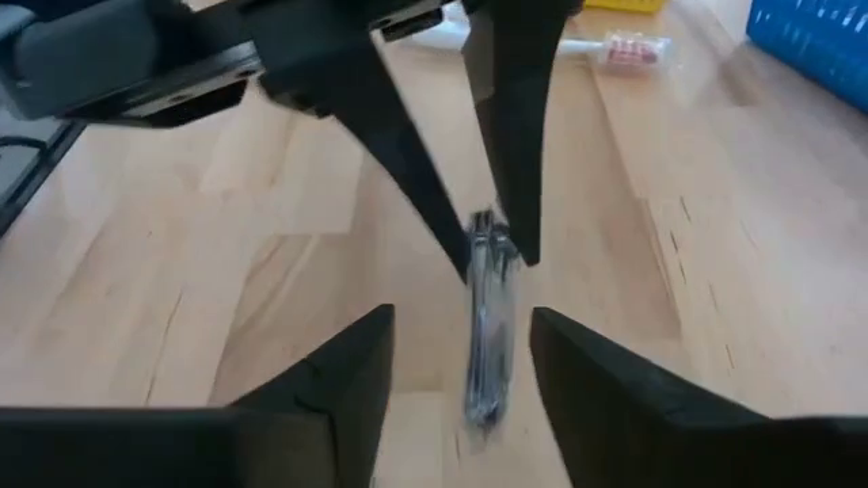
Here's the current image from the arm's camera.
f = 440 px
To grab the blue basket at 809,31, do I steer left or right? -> right
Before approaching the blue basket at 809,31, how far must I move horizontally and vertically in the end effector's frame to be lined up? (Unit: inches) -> 7.7 to the right, then 3.2 up
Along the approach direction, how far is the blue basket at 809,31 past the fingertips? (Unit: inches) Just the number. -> 6.7
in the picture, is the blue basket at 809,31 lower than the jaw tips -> no
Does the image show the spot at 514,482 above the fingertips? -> no
